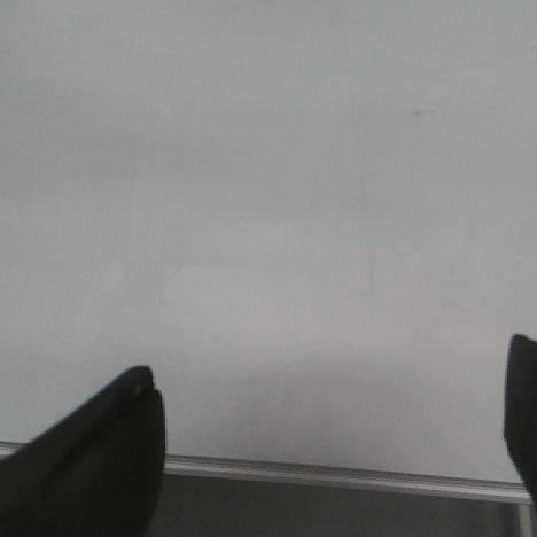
For the jaws to reach the board near [331, 158], they need to travel 0.2 cm to the left, 1.4 cm up and 18.2 cm forward.
